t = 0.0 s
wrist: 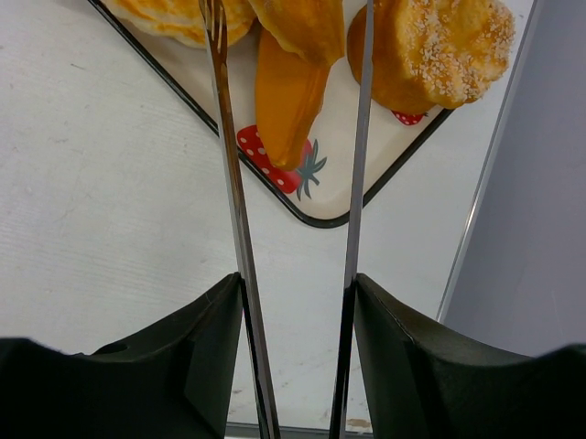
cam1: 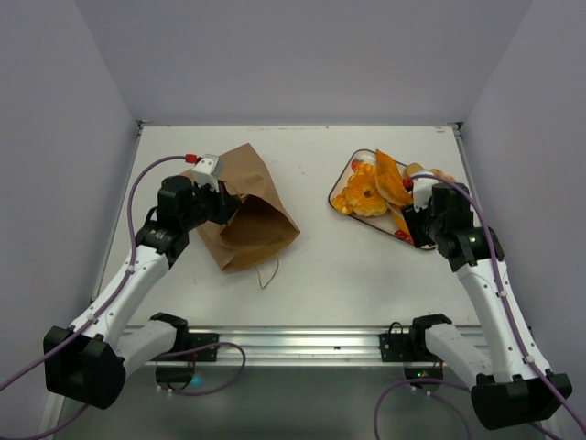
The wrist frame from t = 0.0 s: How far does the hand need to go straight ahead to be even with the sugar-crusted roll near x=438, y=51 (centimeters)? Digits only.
19
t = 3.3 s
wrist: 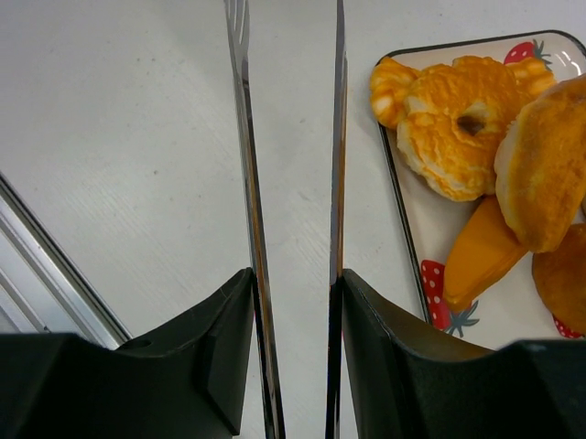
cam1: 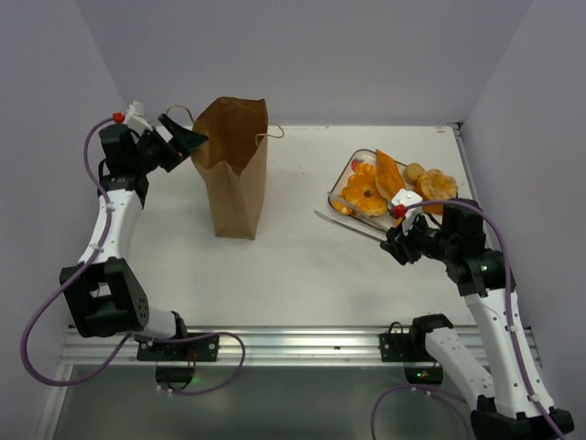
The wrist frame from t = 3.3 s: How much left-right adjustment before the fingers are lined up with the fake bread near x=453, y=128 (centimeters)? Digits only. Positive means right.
+14
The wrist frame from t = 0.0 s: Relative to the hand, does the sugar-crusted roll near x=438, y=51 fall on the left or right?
right
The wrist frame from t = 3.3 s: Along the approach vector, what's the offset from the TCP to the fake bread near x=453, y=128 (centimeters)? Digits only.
19
